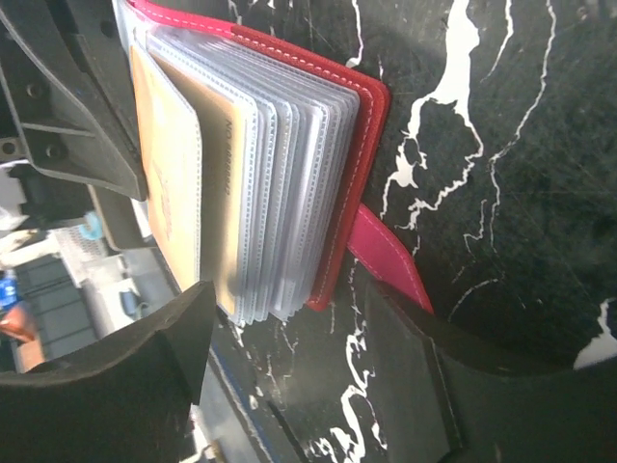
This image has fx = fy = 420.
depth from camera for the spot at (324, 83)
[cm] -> 12.7 cm.
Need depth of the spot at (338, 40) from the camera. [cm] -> 12.8 cm.
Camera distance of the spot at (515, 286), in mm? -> 104 mm.
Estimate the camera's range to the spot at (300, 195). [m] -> 0.130 m.
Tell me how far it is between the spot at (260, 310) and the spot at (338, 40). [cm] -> 9.9 cm.
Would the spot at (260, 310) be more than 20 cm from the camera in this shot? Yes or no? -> No.
